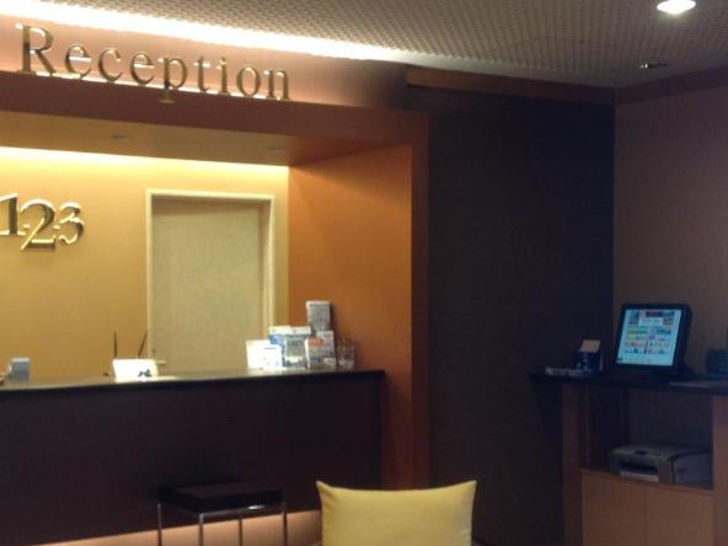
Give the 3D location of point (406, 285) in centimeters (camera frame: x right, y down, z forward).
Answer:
(22, 7, 627)

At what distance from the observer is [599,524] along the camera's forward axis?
22.3 ft

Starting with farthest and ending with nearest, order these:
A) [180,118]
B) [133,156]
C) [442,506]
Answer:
1. [133,156]
2. [180,118]
3. [442,506]

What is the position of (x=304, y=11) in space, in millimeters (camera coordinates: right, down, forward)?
(-254, -1106, 5219)

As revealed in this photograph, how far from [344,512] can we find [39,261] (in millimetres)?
3194

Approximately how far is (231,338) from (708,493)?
2.82m

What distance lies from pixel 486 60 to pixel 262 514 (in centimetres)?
257

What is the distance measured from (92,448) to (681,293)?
344 cm

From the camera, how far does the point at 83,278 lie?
6678 millimetres

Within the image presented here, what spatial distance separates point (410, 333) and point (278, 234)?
1.33 meters

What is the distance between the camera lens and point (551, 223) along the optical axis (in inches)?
277

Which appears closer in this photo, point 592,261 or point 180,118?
point 180,118

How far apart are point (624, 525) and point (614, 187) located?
199 centimetres

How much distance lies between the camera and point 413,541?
3.87m

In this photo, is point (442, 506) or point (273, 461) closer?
point (442, 506)

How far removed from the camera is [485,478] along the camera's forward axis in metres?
6.72

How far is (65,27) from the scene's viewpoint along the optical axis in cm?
536

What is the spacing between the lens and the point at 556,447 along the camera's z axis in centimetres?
702

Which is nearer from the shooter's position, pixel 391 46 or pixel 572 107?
pixel 391 46

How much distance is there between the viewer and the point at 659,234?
7057 millimetres

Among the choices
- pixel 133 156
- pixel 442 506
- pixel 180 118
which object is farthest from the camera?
pixel 133 156

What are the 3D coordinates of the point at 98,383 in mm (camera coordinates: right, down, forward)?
(-1188, 493, 5417)

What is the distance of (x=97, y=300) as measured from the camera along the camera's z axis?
6726 mm
